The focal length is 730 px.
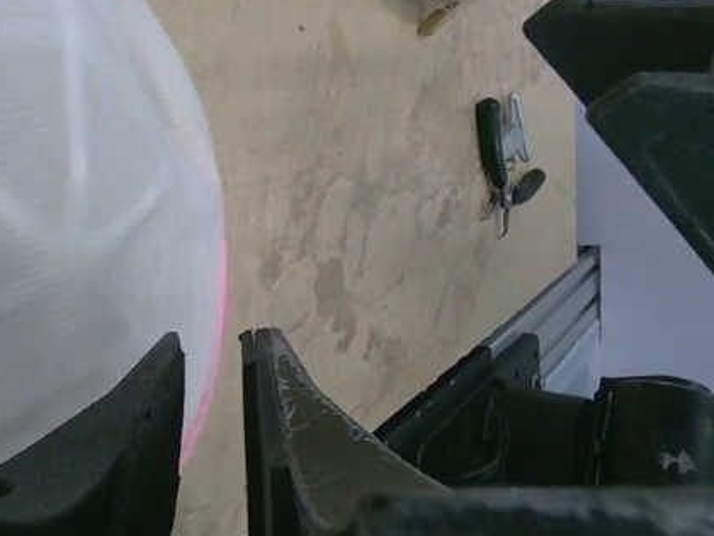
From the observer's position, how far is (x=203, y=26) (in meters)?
0.25

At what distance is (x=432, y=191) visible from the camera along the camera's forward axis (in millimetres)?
421

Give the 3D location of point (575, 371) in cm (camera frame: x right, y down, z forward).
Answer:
(18.8, 8.9, 67.5)

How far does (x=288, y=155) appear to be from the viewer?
0.30 metres

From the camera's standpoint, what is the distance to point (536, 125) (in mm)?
570

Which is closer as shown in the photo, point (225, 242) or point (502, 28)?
point (225, 242)

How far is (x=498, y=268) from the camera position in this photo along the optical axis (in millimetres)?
519

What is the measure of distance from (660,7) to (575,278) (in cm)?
51.2

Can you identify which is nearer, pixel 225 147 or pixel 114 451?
pixel 114 451

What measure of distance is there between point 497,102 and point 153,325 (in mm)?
303

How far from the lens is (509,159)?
0.50 metres

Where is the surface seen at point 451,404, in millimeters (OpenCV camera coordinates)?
(54, 80, 450)

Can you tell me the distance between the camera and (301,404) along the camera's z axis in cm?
10.6

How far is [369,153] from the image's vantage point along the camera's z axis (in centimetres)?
35.7

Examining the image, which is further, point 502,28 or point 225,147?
point 502,28

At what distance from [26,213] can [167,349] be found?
8.8cm

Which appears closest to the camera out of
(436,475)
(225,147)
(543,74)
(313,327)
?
(225,147)

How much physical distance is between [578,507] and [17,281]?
0.616 feet

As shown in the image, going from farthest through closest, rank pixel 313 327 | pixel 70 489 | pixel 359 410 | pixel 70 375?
pixel 359 410
pixel 313 327
pixel 70 375
pixel 70 489

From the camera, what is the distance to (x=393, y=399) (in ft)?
1.31

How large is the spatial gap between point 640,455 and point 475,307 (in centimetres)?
12.9

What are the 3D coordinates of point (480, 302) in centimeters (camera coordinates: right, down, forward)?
(7.8, 2.1, 49.4)

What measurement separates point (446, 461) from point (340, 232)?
174 mm
